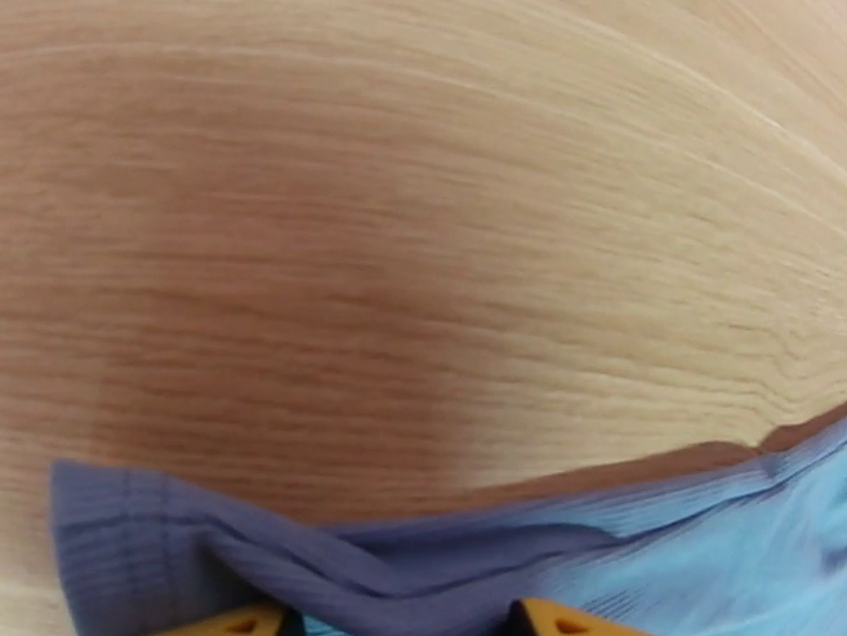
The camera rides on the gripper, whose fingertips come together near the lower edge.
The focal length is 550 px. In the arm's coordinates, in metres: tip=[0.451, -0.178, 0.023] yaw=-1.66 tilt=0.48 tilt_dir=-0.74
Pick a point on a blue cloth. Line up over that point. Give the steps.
Blue cloth: pixel (761, 560)
Spot straight below the gripper: (410, 621)
Gap right in the image ≈ 0.122 m
Gap up in the image ≈ -0.021 m (measured in the arm's xy plane; from this camera angle, the point appears above the landing spot)
Image right, in the arm's axes = (cos(yaw), sin(yaw)) = (cos(-1.66), sin(-1.66)) = (-0.089, -0.996)
Image up, in the arm's axes = (-sin(yaw), cos(yaw)) = (0.996, -0.089)
Move = gap right × image right + gap up × image up = 0.122 × (-0.089, -0.996) + (-0.021) × (0.996, -0.089) = (-0.032, -0.120) m
Goal = tip + move = (0.451, -0.178) + (-0.032, -0.120) = (0.419, -0.298) m
Length of the move = √((-0.032)² + (-0.120)²) = 0.124 m
Lined up already (within 0.02 m)? 0.124 ≥ 0.02, so no
